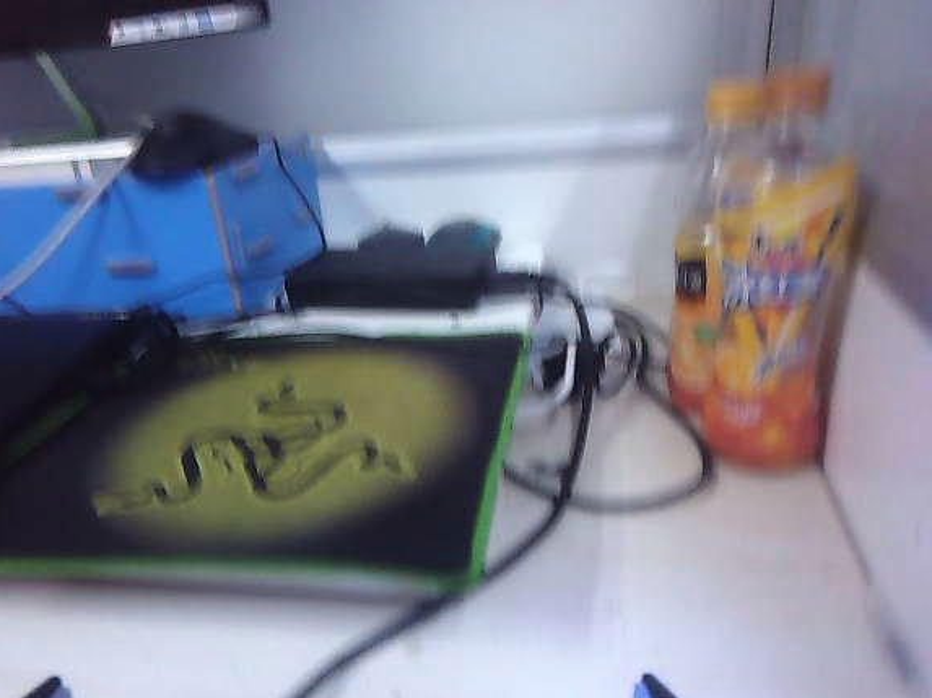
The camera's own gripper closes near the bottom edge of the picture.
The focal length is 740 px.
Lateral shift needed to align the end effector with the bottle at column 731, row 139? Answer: 178 millimetres right
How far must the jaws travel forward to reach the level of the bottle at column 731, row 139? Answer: about 377 millimetres
